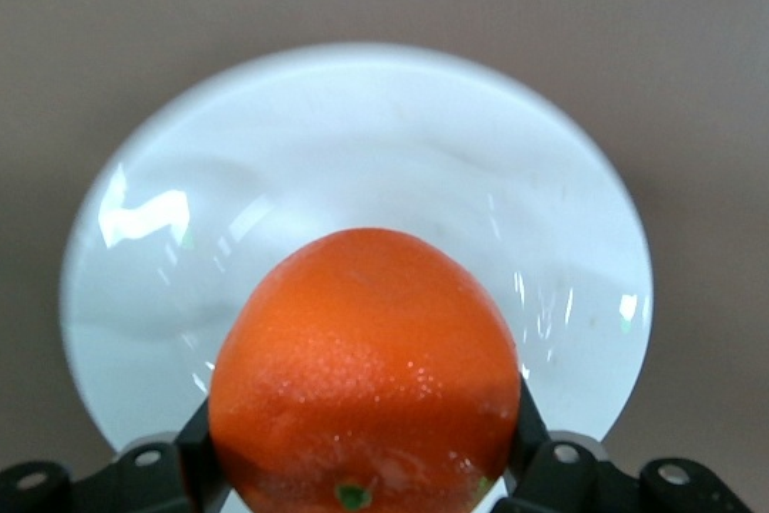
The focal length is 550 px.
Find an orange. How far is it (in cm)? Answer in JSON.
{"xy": [366, 382], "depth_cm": 11.0}
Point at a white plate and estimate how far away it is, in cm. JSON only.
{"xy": [304, 144], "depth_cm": 20.6}
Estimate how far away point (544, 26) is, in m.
0.215
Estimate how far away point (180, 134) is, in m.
0.191
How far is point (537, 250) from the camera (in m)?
0.228
